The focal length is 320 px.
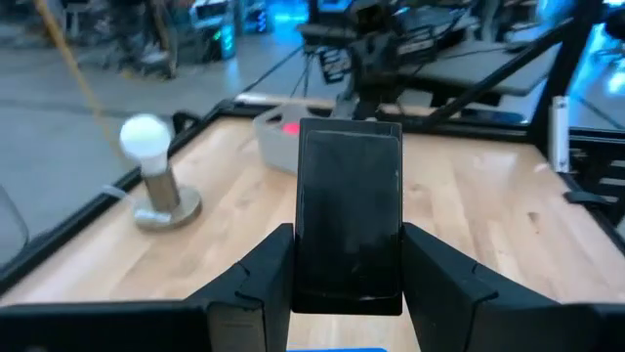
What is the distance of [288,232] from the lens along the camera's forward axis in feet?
0.320

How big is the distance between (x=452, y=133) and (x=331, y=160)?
0.689 metres

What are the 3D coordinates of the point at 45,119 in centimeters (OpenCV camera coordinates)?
(-247.7, -54.5, 287.1)

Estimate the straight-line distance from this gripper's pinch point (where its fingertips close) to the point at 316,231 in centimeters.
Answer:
1.6

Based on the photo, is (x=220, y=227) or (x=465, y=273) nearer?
(x=465, y=273)

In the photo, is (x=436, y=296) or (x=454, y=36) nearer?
(x=436, y=296)

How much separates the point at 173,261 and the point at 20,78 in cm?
521.2

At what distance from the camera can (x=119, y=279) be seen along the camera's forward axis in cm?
37.6

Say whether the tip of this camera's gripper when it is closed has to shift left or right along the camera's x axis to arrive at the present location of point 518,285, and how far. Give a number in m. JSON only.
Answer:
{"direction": "right", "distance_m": 0.032}

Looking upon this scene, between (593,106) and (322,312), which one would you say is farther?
(593,106)

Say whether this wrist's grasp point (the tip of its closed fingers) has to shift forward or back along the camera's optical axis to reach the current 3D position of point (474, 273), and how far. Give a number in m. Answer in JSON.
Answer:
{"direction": "back", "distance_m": 0.040}

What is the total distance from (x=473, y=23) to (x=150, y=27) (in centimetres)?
426.1

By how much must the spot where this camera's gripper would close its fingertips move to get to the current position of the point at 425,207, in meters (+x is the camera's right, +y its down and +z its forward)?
(0.163, 0.026, 0.387)

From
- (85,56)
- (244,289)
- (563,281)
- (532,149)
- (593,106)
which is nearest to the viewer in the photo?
(244,289)

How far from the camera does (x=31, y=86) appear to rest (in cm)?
370.8

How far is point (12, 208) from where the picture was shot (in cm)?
177.9

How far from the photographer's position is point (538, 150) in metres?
0.665

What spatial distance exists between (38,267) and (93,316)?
0.485 metres

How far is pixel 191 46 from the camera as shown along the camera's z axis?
4.519 meters

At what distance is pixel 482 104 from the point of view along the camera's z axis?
2.858 feet

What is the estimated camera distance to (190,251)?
414 millimetres

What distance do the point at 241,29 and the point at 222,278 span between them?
602.6 centimetres

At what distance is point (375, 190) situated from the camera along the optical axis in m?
0.100

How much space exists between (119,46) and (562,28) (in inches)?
193.04

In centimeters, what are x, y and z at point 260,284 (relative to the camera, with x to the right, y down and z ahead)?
(-1.1, 2.2, 6.5)

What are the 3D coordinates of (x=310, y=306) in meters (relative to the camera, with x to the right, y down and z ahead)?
(-0.002, 0.038, 0.094)

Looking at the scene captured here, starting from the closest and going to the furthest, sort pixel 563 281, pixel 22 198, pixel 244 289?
pixel 244 289
pixel 563 281
pixel 22 198
